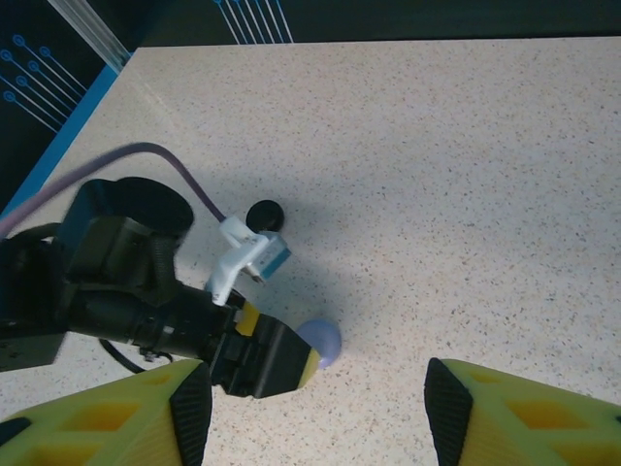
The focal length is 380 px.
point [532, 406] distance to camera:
3 inches
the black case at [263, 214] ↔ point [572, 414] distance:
17 inches
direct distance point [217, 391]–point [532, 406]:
15 inches
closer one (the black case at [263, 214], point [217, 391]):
point [217, 391]
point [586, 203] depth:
15 inches
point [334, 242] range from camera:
17 inches
